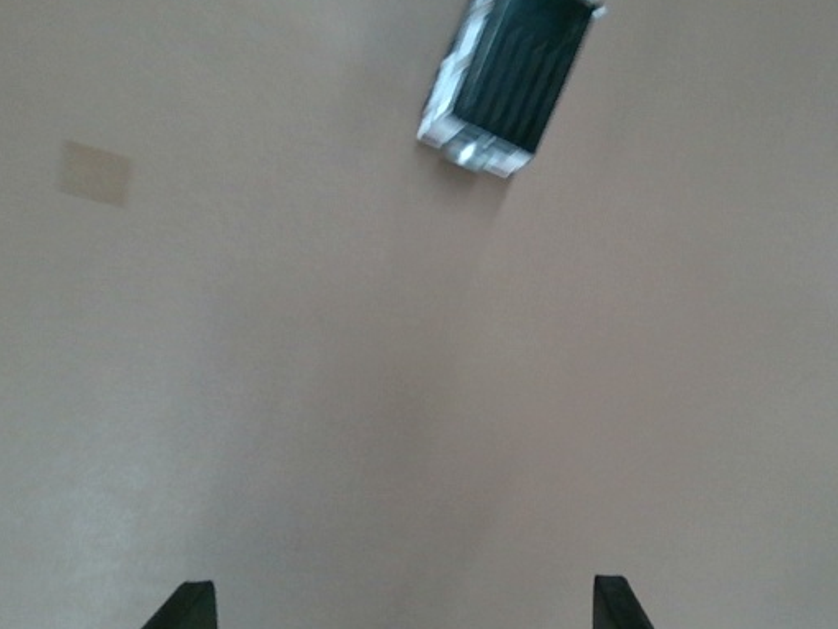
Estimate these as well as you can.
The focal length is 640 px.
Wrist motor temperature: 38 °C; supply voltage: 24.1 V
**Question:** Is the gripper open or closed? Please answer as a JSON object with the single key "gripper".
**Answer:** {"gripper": "open"}

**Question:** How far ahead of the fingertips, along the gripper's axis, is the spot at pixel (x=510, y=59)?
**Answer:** 115 mm along the approach axis.

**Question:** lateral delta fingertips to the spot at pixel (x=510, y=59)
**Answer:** My estimate is 36 mm right.

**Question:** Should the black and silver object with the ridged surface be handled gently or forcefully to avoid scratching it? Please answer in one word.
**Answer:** Gently

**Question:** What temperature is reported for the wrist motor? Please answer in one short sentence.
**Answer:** The wrist motor temperature is 38 °C.

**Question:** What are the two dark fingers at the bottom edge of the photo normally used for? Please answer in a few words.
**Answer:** Grasping and holding objects

